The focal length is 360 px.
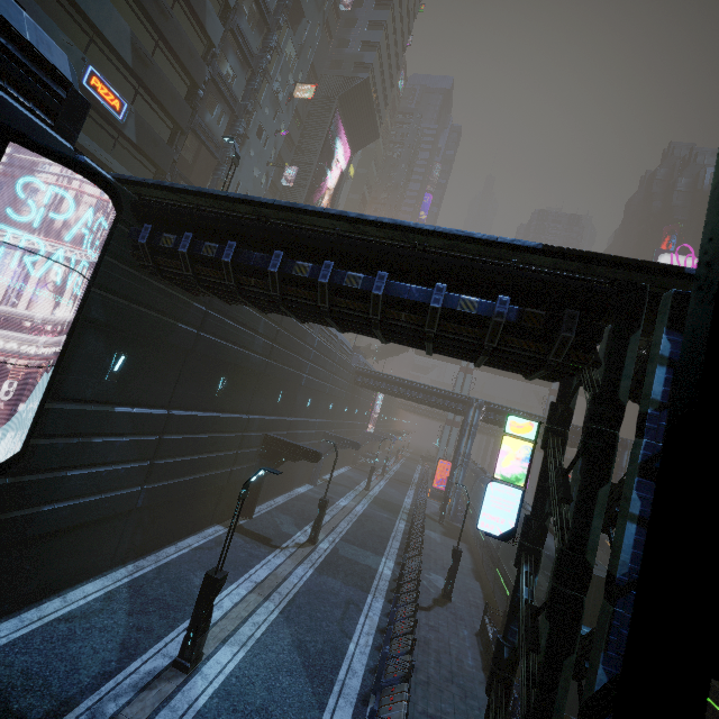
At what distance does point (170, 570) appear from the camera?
13930mm

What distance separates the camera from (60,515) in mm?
10227

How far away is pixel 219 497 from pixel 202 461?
12.3 ft

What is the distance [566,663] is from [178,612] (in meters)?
11.4

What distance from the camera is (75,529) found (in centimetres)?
1109

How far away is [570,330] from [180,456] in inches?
576

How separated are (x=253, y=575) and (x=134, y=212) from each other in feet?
47.1

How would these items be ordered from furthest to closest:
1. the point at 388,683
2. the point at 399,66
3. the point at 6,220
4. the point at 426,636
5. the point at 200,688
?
the point at 399,66 > the point at 426,636 > the point at 388,683 > the point at 200,688 > the point at 6,220

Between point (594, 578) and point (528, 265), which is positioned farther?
point (594, 578)

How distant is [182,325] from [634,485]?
13520 mm

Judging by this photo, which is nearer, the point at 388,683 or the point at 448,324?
the point at 448,324

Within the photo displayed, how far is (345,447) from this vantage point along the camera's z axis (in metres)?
32.7

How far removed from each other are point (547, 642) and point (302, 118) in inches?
1975

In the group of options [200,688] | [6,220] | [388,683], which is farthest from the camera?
[388,683]

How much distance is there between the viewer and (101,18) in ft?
54.1

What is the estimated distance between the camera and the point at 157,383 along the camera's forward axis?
12750 mm

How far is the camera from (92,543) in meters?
11.8

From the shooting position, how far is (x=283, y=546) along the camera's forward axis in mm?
18812

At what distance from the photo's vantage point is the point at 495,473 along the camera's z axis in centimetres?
959

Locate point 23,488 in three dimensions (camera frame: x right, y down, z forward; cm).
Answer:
(-849, 325, 907)

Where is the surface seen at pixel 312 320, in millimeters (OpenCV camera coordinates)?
(-1371, -1140, 10570)

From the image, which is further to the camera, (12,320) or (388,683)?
(388,683)

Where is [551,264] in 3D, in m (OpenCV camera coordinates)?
(4.03, -1.99, 7.55)
